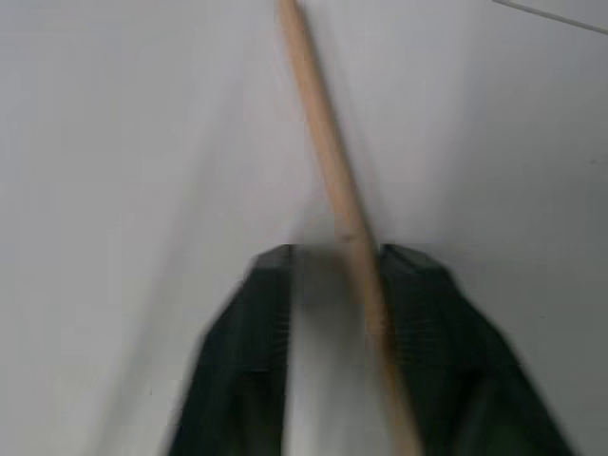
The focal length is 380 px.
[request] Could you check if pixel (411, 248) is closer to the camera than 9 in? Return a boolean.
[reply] true
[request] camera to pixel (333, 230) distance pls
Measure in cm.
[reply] around 10.4 cm
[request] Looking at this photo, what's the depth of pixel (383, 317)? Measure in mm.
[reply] around 99 mm
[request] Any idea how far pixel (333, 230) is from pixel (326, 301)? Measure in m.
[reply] around 0.020 m
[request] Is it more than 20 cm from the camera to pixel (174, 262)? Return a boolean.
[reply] false
